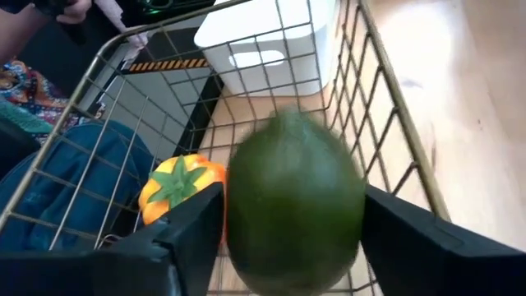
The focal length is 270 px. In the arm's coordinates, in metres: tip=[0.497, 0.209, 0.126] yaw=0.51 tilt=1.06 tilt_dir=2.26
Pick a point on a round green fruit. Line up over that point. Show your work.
Round green fruit: at (293, 201)
Where the gripper would land: (288, 193)
Error right in the image ≈ 0.007 m
Error up in the image ≈ -0.018 m
Image right, in the arm's axes = (cos(yaw), sin(yaw)) = (cos(0.51), sin(0.51)) = (0.873, 0.488)
Image up, in the arm's axes = (-sin(yaw), cos(yaw)) = (-0.488, 0.873)
Move = error right × image right + error up × image up = 0.007 × (0.873, 0.488) + (-0.018) × (-0.488, 0.873) = (0.015, -0.012) m
Target = tip + move = (0.497, 0.209) + (0.015, -0.012) = (0.512, 0.197) m
Length of the move = √(0.015² + (-0.012)²) = 0.019 m
Lined up to begin with (within 0.02 m)? 0.019 < 0.02, so yes
